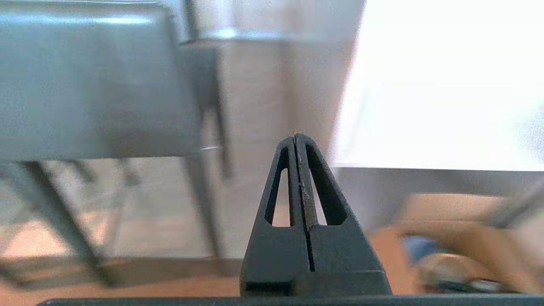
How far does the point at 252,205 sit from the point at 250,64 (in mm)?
1260

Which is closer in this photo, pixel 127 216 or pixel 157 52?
pixel 157 52

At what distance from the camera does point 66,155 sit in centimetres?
46.9

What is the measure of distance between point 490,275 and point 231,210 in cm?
82.6

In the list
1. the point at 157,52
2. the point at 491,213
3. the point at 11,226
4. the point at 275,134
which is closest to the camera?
the point at 157,52

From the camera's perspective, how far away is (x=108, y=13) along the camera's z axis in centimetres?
33.1

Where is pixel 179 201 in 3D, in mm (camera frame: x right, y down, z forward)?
(-391, 193, 1096)

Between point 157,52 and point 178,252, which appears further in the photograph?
point 178,252

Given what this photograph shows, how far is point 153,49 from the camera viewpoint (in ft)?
1.190

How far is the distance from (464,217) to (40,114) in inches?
36.69

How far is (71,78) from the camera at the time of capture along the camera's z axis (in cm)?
37.6

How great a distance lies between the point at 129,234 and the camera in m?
0.976

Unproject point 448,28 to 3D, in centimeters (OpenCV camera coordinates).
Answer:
(25.4, -18.4, 39.8)

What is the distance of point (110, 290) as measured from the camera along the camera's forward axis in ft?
2.756

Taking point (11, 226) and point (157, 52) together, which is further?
point (11, 226)

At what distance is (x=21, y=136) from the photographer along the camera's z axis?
0.433m

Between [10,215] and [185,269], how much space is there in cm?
73.0

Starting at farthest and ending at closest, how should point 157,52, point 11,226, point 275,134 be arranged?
point 275,134 → point 11,226 → point 157,52

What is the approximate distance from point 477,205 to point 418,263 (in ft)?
0.706

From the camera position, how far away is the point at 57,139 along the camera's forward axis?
44.4 centimetres

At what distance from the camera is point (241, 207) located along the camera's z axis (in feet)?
3.557

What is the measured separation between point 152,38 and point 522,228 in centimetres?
94.6

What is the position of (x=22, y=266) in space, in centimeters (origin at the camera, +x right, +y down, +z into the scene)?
(-84.0, 37.3, 87.5)
